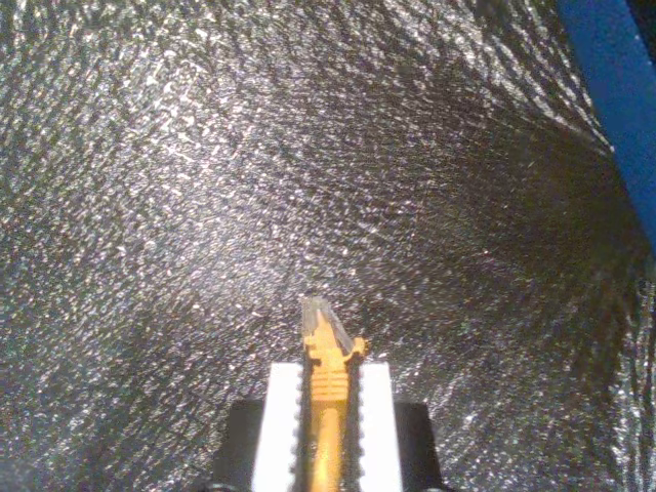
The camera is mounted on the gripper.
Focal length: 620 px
What's the distance to the mat at pixel 257,185 from the camera position? 0.314 meters
How far from the spot at pixel 262,198 is the mat at pixel 257,185? 0.007 meters
From where this photo was taken, how far away is the spot at pixel 56,404? 0.279 meters
I need the actual distance from the spot at pixel 219,271 to the spot at pixel 56,404, not the on-screen one. 0.092 meters
Need the camera-distance difference: the spot at pixel 565,120 minus the spot at pixel 219,271. 0.047 meters
Depth to the spot at pixel 598,171, please. 0.344 meters
